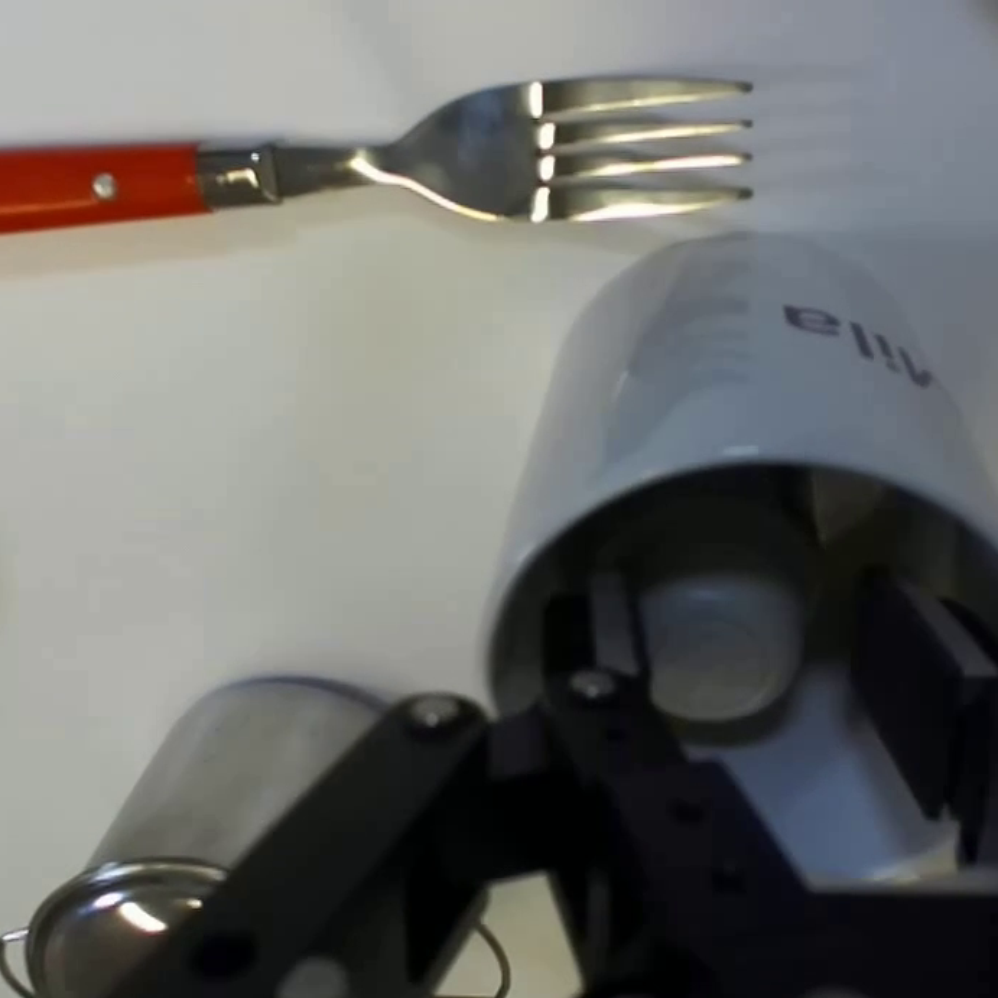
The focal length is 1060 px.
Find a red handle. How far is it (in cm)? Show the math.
Position in the image: (33, 189)
Opposite edges: (10, 151), (16, 231)
Apparent span = √((16 - 10)² + (231 - 151)²) = 80 px
Actual span ≈ 1.6 cm
Depth = focal length × actual span / apparent span = 1060 × 1.6 / 80 = 21.2 cm
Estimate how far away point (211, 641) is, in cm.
28.5
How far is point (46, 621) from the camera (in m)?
0.29
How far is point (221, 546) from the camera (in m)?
0.27
